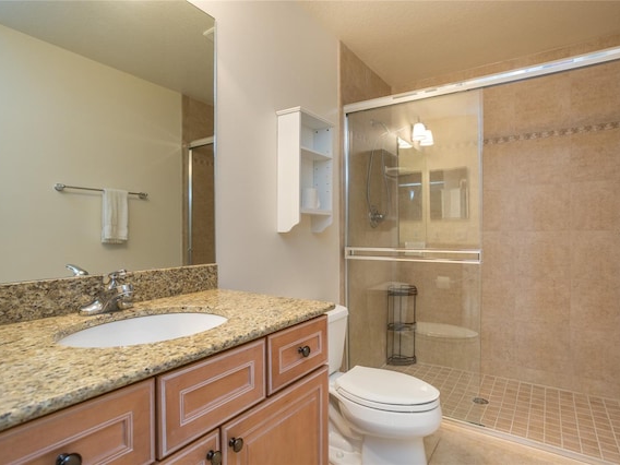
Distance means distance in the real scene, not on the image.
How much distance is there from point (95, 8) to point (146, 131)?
1.30 ft

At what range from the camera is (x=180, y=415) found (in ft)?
2.29

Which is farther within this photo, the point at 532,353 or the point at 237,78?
the point at 532,353

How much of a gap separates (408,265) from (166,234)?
1.76 metres

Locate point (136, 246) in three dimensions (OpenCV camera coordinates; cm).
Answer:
(-60, 5, 122)

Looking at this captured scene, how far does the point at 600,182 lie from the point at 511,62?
109 cm

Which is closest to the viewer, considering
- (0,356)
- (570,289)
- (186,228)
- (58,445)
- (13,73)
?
(58,445)

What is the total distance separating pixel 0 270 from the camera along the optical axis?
2.99 feet

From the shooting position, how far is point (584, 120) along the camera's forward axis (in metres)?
2.46

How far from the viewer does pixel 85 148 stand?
3.59 feet

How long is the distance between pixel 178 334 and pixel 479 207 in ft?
5.97

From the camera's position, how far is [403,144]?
248 centimetres

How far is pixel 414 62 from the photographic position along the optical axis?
8.90 feet

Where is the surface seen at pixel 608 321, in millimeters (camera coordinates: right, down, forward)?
(2002, 597, 2395)

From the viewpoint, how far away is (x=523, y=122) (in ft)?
8.72

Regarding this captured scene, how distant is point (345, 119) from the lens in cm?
241

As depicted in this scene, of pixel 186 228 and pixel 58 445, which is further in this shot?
pixel 186 228

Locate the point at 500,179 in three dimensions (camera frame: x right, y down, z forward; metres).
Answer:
(1.47, -0.41, 2.75)

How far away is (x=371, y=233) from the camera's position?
247cm

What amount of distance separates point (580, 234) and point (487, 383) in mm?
1256

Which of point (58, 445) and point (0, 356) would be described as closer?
point (58, 445)

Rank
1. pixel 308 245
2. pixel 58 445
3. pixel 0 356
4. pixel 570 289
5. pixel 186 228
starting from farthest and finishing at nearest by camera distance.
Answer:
pixel 570 289, pixel 308 245, pixel 186 228, pixel 0 356, pixel 58 445

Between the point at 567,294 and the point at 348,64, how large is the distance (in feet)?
7.34
